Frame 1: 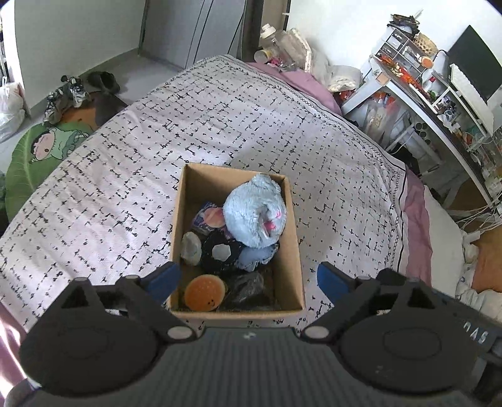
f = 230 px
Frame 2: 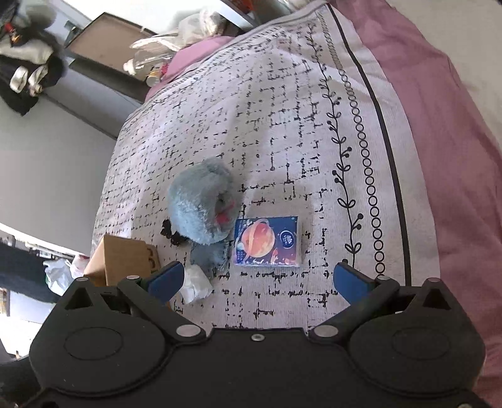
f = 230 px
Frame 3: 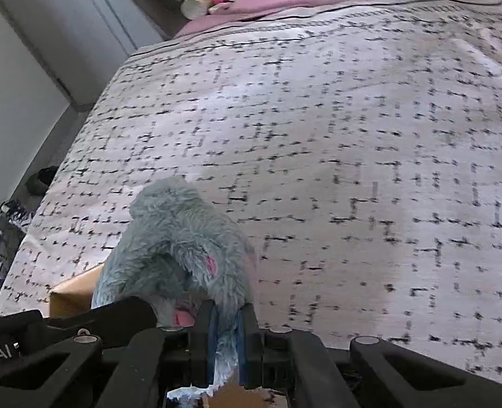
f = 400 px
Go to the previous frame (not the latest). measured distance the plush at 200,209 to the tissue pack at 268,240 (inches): 3
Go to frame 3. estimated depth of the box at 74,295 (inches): 13
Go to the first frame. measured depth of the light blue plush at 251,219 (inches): 11
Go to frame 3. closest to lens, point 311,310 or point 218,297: point 218,297
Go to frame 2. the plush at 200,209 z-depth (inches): 9
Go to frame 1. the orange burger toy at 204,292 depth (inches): 11
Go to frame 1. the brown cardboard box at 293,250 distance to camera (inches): 11
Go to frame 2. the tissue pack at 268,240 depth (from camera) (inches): 9
